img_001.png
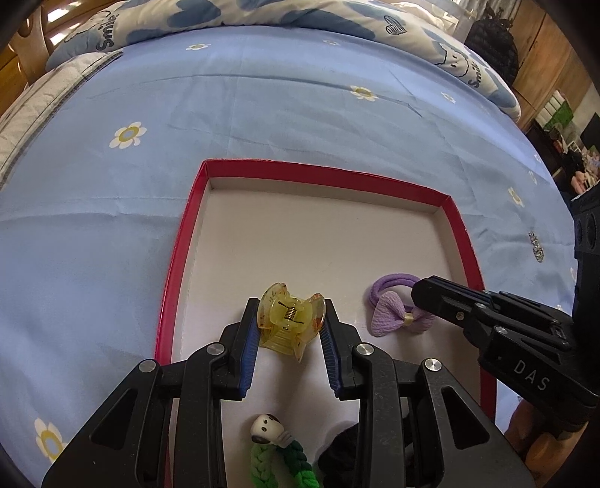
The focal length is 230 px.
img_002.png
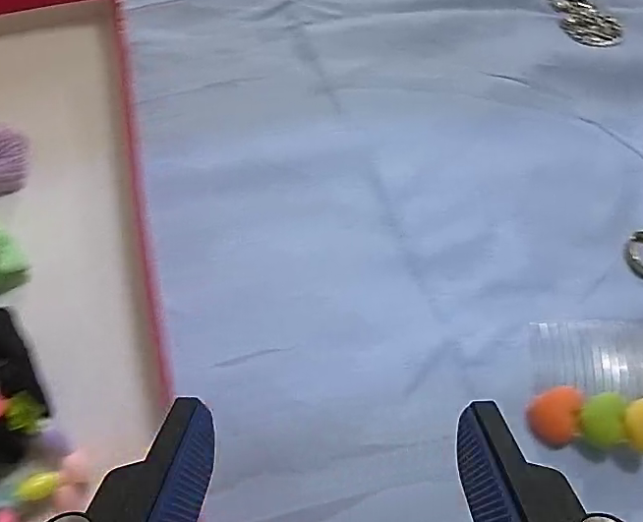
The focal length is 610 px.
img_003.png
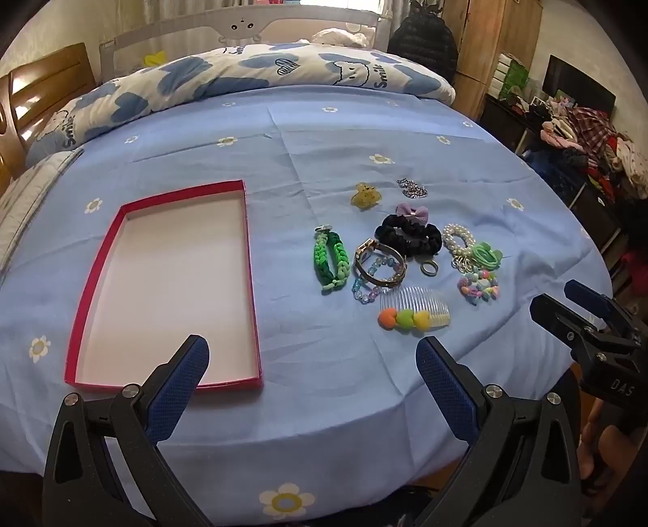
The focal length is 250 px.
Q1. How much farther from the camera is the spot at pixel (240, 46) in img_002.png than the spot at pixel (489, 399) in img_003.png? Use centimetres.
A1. 22.0 centimeters.

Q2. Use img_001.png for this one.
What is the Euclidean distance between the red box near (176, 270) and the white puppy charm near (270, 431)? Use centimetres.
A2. About 9.9 centimeters.

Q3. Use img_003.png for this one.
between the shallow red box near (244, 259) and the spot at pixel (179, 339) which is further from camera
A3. The shallow red box near (244, 259).

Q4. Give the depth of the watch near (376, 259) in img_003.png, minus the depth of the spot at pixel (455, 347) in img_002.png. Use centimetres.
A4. 7.9 centimeters.

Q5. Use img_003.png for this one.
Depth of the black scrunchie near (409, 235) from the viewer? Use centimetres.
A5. About 32.4 centimeters.

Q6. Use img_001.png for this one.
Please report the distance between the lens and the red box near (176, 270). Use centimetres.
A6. About 11.6 centimeters.

